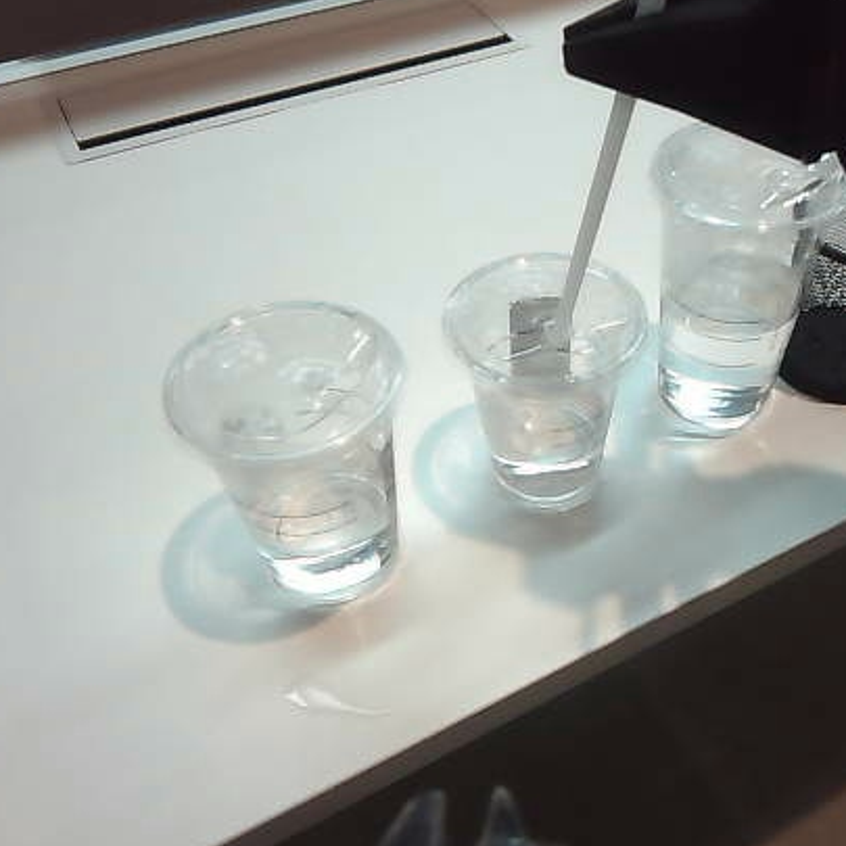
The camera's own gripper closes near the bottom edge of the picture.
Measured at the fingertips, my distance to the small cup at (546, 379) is 33.9 centimeters.
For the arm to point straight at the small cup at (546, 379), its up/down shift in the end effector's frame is 9.8 centimeters down.
